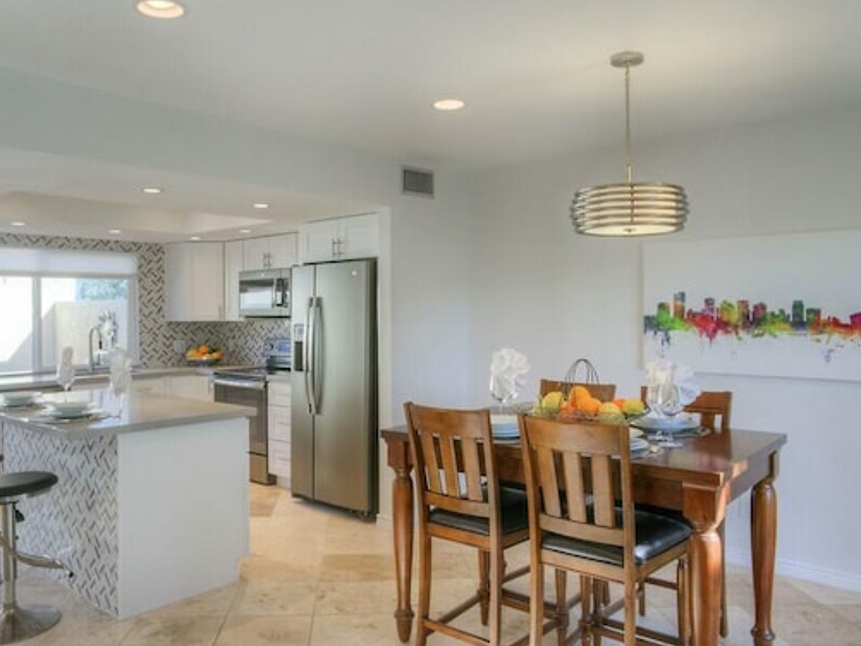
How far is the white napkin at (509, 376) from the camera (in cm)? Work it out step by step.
Edges: (508, 347), (508, 404)
Physical size: about 25.1 cm
Apparent size = 404 - 347 = 57 px
Focal length: about 690 px
Depth = focal length * physical size / apparent size = 690 * 25.1 / 57 = 303.8 cm
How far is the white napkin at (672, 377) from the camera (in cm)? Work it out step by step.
Edges: (645, 385), (699, 385)
Physical size: about 22.0 cm
Apparent size = 699 - 645 = 54 px
Depth = focal length * physical size / apparent size = 690 * 22.0 / 54 = 281.1 cm
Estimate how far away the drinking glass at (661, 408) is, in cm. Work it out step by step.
Edges: (662, 382), (666, 447)
Physical size: about 26.4 cm
Apparent size = sqrt((666 - 662)^2 + (447 - 382)^2) = 65 px
Depth = focal length * physical size / apparent size = 690 * 26.4 / 65 = 280.2 cm
